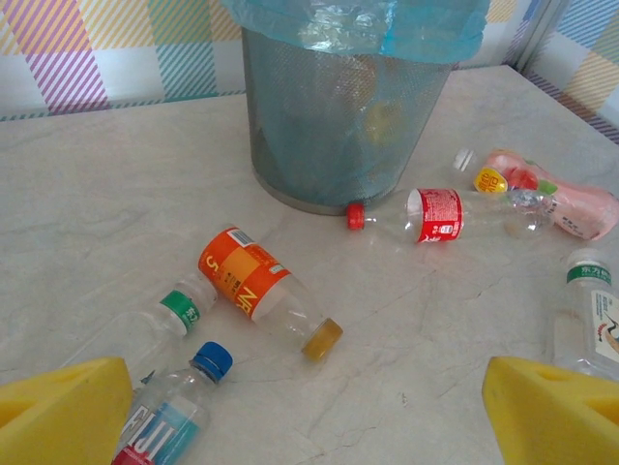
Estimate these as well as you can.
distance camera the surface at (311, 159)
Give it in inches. The range from the camera to the surface at (311, 159) is 16.5in.
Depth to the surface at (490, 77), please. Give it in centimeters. The range from the camera to the surface at (490, 77) is 78.3cm.
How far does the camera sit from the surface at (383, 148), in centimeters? The camera sees the surface at (383, 148) at a depth of 41.8cm.
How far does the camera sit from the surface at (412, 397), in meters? The camera is separated from the surface at (412, 397) by 0.347m.
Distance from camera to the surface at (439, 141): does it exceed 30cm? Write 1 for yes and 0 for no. 1
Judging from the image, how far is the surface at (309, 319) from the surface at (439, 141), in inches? The distance separating the surface at (309, 319) and the surface at (439, 141) is roughly 16.1in.
